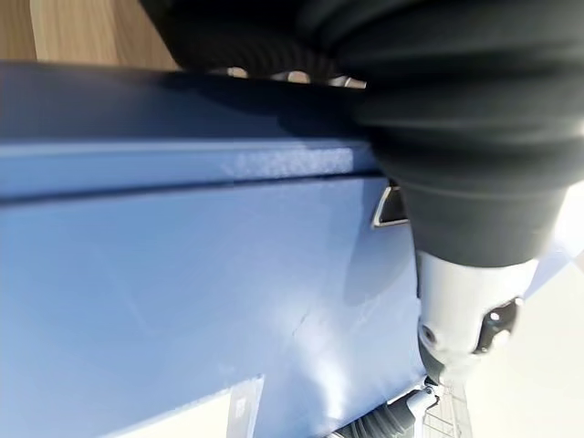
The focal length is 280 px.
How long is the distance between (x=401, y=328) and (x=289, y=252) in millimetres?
92

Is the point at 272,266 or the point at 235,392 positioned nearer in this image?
the point at 272,266

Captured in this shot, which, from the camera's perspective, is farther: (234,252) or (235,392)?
(235,392)

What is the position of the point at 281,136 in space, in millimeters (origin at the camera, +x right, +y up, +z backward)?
(-4, 23, -67)

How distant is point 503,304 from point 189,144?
0.268 feet

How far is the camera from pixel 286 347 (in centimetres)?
10.9

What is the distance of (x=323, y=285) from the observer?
9.7 cm

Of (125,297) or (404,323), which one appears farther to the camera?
(404,323)

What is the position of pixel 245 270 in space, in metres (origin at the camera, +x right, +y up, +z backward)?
(-0.015, -0.010, -0.080)

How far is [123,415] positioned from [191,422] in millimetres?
26

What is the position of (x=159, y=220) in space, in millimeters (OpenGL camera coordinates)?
(-30, 3, -62)

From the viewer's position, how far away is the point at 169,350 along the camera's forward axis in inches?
3.34

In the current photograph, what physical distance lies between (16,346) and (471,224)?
0.343ft

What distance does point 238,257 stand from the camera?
0.076 metres

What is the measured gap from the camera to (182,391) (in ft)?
0.321

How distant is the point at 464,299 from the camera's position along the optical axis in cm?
7.3

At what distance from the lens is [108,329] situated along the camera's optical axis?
0.072m

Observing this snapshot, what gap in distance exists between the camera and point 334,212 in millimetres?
80

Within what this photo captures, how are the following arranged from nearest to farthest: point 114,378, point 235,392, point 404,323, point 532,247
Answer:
1. point 532,247
2. point 114,378
3. point 235,392
4. point 404,323

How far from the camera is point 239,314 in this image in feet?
0.290

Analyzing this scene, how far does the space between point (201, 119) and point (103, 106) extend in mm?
20

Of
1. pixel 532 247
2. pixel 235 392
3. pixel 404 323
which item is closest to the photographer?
pixel 532 247

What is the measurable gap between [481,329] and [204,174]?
0.262 feet
